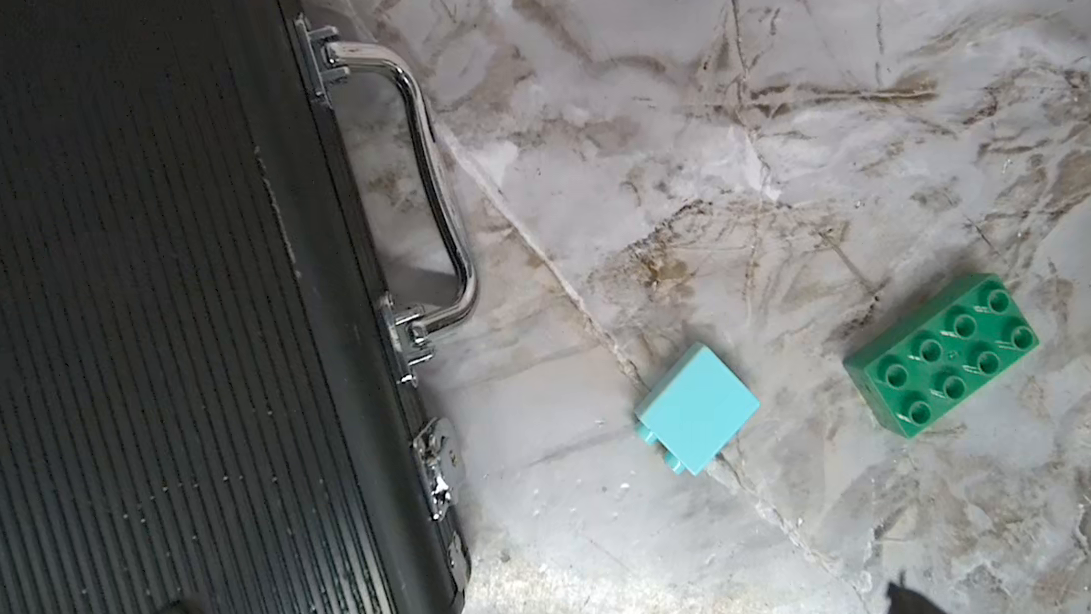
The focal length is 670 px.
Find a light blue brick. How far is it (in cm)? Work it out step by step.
Position in the image: (698, 405)
Edges: (662, 445), (731, 372)
Apparent size = sqrt((731 - 662)^2 + (445 - 372)^2) = 100 px
True size ≈ 3.9 cm
Distance from the camera = focal length * true size / apparent size = 670 * 3.9 / 100 = 26.1 cm
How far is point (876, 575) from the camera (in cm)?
28.1
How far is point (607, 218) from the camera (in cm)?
28.4
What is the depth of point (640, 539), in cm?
28.1
